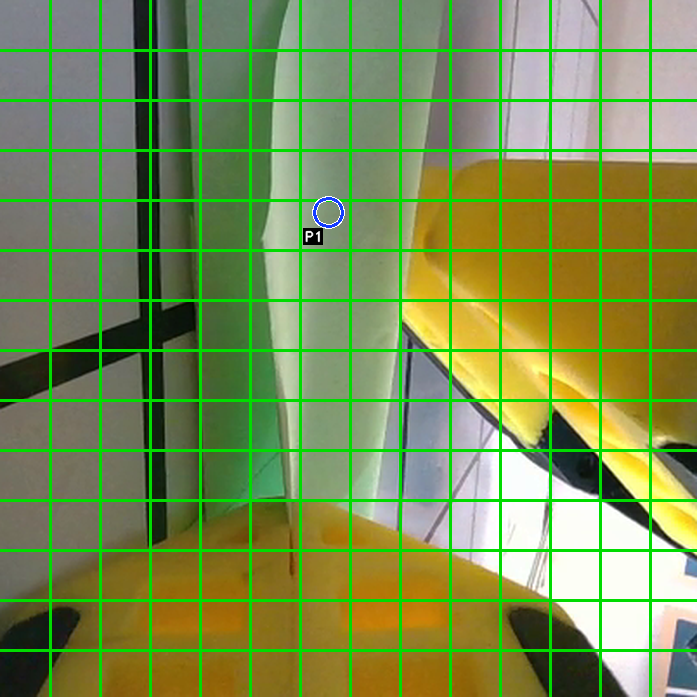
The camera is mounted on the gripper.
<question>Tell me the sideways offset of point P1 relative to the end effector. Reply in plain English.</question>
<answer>Laterally, point P1 lies away from the gripper tips by 0.6 cm to the right.</answer>
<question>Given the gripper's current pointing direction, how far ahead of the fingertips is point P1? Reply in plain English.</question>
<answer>Only counting the approach direction, point P1 is forward of the fingertip plane by 2.4 cm.</answer>
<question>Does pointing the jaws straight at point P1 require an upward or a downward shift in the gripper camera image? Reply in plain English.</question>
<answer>From the wrist cam's viewpoint, getting the tool on point P1 means going up.</answer>
